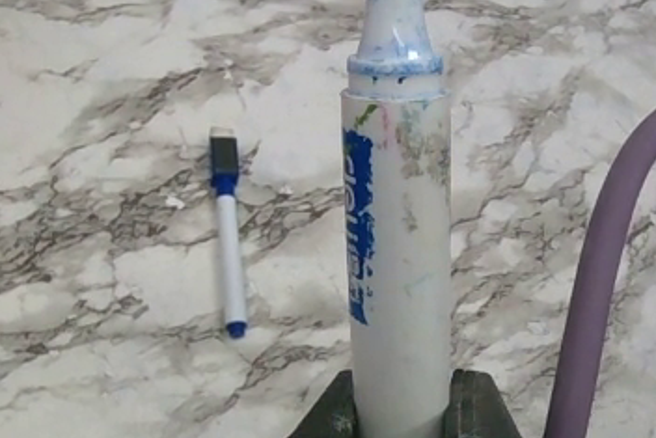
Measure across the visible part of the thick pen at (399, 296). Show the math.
Physical span ≈ 1.5 cm
Endpoints: (349, 297), (451, 296)
Span in pixels = sqrt((451 - 349)^2 + (297 - 296)^2) = 102 px
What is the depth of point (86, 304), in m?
0.348
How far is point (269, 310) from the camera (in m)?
0.377
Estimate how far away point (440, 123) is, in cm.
11.0
